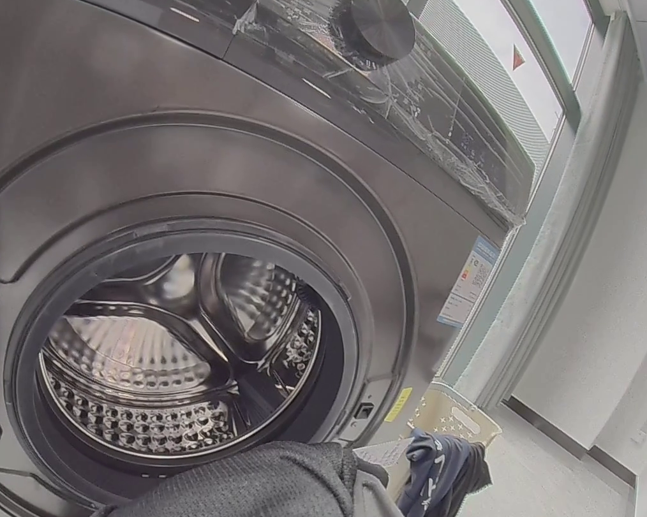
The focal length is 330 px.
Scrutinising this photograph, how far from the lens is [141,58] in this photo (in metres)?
0.16

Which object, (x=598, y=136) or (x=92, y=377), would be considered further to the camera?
(x=598, y=136)

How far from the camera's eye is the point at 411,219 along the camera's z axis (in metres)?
0.30

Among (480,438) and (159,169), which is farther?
(480,438)

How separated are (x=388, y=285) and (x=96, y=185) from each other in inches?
10.04

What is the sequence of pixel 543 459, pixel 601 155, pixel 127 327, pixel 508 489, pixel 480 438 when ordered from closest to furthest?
pixel 127 327 < pixel 480 438 < pixel 508 489 < pixel 543 459 < pixel 601 155

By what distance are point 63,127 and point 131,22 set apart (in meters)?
0.07

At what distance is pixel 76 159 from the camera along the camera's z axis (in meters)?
0.17

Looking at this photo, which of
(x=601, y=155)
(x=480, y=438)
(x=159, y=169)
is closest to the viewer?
(x=159, y=169)

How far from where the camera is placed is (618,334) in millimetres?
1621

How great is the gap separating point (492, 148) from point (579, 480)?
2118 millimetres

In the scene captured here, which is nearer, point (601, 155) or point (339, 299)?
point (339, 299)

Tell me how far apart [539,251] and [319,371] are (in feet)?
6.02

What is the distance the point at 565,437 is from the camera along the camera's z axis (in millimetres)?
1675

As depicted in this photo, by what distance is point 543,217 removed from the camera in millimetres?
1763

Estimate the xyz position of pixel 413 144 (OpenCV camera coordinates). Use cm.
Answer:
(7.4, -9.6, 26.8)

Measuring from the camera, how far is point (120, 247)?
0.19 m

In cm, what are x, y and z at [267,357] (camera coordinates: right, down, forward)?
(-11.3, 19.7, 63.9)

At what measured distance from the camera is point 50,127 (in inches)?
5.94

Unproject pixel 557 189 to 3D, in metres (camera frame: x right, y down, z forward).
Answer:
(1.386, -0.447, 1.724)

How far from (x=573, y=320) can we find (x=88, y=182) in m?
2.54

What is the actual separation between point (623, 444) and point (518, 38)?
8.432 ft

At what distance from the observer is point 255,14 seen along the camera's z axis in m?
0.18
